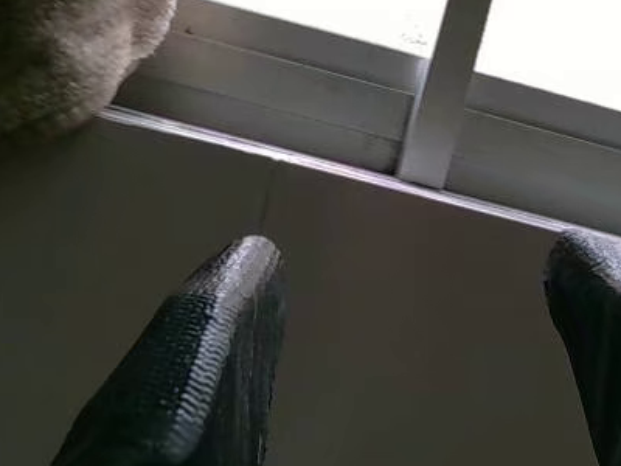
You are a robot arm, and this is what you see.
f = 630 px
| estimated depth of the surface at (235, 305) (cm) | 7.6 |
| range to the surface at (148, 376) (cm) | 6.5 |
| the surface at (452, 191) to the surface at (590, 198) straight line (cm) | 6.6 |
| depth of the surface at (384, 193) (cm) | 20.7 |
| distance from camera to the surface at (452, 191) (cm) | 28.5 |
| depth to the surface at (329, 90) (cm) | 28.8 |
